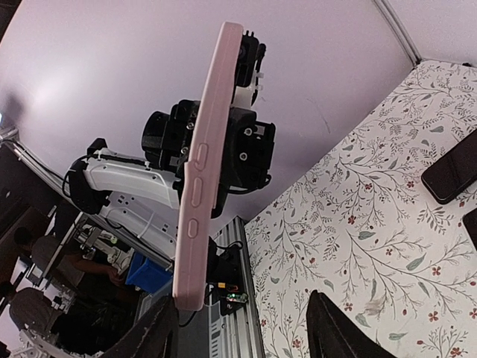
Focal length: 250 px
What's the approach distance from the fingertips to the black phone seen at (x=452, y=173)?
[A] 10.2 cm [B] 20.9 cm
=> B
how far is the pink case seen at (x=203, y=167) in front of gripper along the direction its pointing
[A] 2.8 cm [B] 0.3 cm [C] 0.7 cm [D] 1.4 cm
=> A
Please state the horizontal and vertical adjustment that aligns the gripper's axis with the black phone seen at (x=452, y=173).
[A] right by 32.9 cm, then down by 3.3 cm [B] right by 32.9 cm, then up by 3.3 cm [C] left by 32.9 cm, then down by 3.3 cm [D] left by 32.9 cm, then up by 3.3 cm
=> A
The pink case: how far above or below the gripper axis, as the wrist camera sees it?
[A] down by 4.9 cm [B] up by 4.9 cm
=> B
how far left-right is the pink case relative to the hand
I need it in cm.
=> Left by 1.6 cm
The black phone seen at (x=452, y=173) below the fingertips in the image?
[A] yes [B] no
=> B
